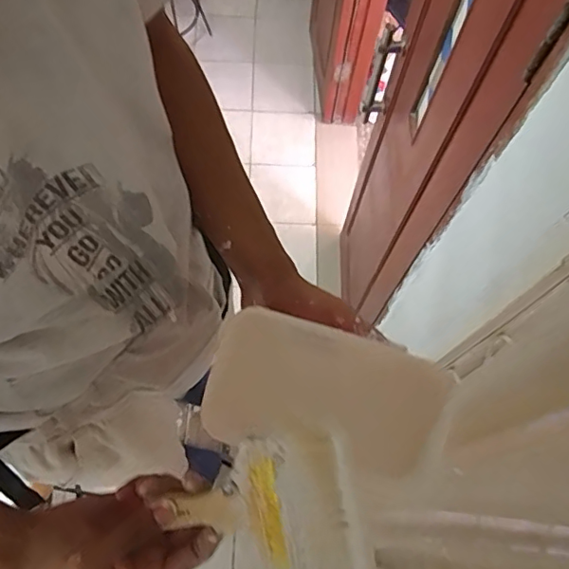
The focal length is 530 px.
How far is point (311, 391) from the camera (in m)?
0.445
